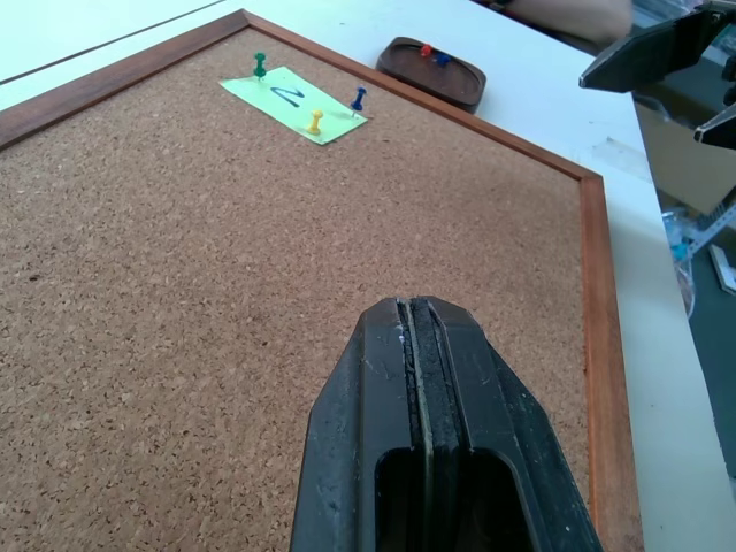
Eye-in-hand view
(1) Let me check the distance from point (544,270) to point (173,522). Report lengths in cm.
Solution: 19.9 centimeters
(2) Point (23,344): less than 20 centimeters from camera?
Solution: yes
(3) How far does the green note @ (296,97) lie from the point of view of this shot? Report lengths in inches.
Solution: 11.0 inches
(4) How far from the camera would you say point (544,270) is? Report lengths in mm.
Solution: 237 millimeters
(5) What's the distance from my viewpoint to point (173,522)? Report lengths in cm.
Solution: 11.7 centimeters
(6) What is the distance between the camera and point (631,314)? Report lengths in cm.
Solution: 24.6 centimeters
